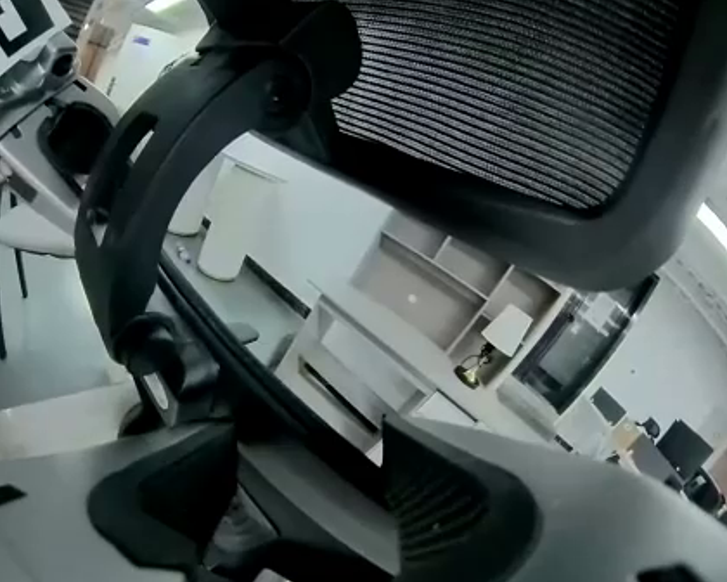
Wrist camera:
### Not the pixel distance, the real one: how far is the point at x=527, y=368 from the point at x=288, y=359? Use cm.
The distance from the point at x=527, y=368 to the point at x=288, y=359 is 384.1 cm.

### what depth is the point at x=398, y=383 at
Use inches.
From the viewpoint of this photo, the point at x=398, y=383 is 55.6 in away.

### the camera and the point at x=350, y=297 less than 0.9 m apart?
No.

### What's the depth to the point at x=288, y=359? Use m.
From the viewpoint of this photo, the point at x=288, y=359 is 1.305 m away.

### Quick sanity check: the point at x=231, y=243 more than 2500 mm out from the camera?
No.

